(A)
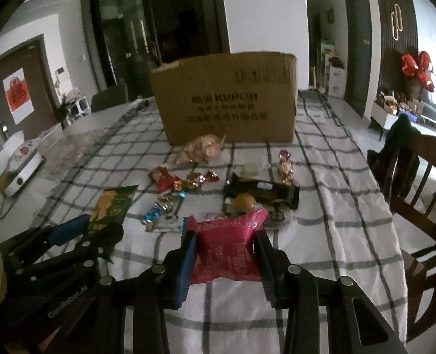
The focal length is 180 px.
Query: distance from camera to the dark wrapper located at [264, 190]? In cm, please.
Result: Its depth is about 20.9 centimetres.
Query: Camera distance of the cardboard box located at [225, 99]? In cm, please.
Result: Approximately 26.1 centimetres.
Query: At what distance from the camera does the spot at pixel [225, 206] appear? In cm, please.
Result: Looks like 21.3 centimetres.
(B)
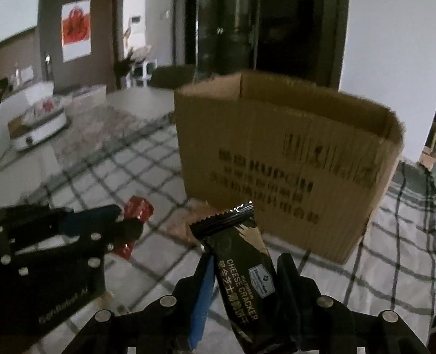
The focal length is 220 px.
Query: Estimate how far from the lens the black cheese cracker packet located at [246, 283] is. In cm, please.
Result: Its depth is about 10.5 centimetres.
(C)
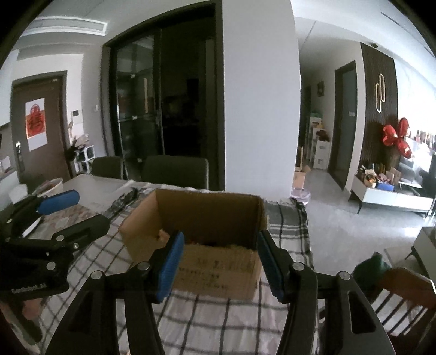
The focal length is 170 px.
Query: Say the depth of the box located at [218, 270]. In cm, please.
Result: Looks like 21.8 centimetres.
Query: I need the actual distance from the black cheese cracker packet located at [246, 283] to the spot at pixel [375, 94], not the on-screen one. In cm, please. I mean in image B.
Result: Somewhere around 130.0 centimetres.
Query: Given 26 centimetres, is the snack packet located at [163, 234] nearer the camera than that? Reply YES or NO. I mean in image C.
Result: NO
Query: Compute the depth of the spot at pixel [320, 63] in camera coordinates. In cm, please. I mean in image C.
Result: Close to 226.3 centimetres.
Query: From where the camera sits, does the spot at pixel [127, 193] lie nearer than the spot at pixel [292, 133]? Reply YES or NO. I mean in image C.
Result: YES
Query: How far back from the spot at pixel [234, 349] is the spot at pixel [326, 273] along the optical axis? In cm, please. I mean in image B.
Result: I'd say 5.3 centimetres.
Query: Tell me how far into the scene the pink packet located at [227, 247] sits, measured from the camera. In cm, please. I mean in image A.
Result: About 10.0 centimetres from the camera.
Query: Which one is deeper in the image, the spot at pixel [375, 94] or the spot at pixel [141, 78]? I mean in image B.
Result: Looks like the spot at pixel [141, 78].
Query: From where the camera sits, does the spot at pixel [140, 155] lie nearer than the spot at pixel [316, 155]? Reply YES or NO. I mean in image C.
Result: YES
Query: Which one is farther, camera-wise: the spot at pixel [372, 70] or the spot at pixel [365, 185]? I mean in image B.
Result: The spot at pixel [372, 70] is deeper.
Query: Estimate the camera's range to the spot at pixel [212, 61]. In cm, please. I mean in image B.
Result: About 181.4 centimetres.
